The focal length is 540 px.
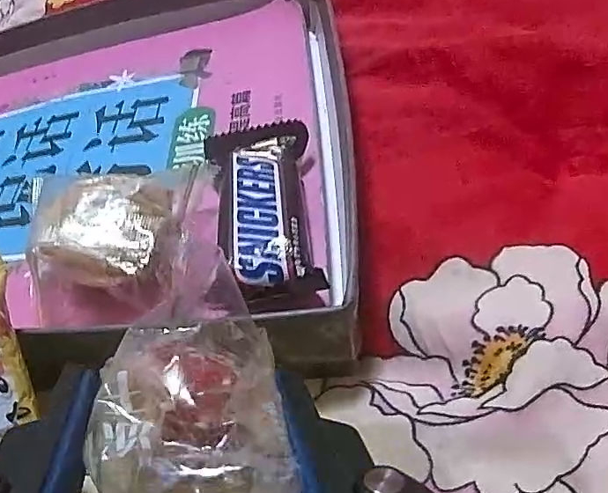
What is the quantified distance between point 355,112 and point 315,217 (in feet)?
0.21

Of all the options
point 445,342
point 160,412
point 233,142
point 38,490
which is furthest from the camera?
point 233,142

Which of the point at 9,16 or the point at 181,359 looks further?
the point at 9,16

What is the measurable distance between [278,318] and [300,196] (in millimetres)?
58

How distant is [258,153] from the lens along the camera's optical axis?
19.3 cm

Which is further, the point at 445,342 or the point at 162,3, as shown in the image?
the point at 162,3

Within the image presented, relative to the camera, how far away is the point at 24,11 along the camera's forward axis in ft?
1.19

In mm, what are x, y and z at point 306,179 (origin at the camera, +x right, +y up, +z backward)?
(1, 25, -205)

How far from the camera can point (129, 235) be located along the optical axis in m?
0.17

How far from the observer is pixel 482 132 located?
21.4 cm

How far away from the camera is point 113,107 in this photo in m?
0.26

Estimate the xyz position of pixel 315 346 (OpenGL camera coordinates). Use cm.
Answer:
(0.3, -2.7, -14.8)

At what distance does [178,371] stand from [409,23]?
225 millimetres

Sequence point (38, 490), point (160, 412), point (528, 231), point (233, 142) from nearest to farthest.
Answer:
1. point (38, 490)
2. point (160, 412)
3. point (528, 231)
4. point (233, 142)

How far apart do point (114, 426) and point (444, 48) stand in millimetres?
215

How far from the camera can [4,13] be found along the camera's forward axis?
1.225ft

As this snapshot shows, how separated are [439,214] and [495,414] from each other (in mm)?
78

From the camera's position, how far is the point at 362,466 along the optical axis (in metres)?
0.09

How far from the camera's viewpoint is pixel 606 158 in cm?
20.2

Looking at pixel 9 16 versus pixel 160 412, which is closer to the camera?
pixel 160 412

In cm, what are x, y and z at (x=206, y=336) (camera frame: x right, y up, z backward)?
(-1.9, -1.8, -10.3)

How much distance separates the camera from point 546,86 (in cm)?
21.8

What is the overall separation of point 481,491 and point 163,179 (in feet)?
0.47
